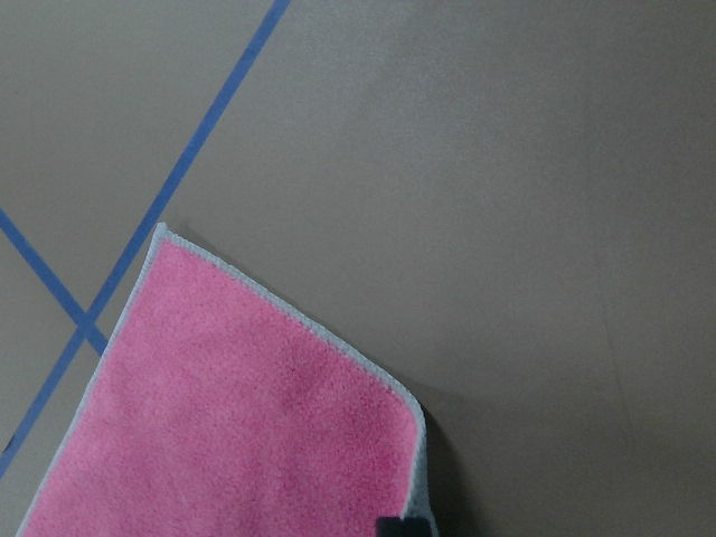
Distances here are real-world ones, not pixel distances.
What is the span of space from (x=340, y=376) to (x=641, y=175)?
0.142 m

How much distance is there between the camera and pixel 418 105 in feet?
0.764

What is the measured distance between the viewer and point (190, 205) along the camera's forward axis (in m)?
0.284

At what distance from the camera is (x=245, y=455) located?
23.5cm

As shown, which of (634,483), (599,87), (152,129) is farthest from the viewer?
(152,129)

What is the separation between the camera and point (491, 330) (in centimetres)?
20.3

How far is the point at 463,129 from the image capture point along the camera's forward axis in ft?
0.728

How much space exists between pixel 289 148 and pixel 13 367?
0.768 feet

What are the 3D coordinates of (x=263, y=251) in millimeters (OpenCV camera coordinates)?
(-47, -8, 257)

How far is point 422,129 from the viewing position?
23.1cm

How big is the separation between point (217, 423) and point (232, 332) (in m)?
0.043

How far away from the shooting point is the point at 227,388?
0.247 meters

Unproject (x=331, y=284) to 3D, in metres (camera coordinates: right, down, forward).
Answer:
(-0.012, 0.008, 0.237)

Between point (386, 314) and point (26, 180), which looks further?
point (26, 180)

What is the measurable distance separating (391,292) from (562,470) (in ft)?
0.309

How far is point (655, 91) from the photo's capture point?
0.626ft

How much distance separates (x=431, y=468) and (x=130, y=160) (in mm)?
245

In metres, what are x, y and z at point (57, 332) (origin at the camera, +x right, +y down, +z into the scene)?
(-0.184, 0.041, 0.316)

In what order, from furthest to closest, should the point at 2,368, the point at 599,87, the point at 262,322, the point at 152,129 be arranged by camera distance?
1. the point at 2,368
2. the point at 152,129
3. the point at 262,322
4. the point at 599,87

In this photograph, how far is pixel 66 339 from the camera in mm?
311

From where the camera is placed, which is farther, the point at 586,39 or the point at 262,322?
the point at 262,322

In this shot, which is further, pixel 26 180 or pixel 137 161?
pixel 26 180
